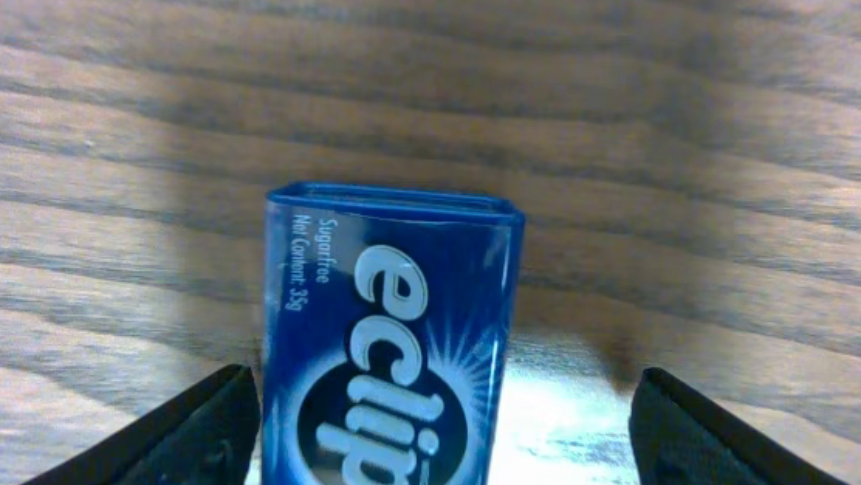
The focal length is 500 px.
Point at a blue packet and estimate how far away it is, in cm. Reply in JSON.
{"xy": [394, 261], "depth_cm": 7.2}
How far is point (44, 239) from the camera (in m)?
0.094
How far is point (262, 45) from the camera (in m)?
0.088
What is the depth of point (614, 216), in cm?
9.4
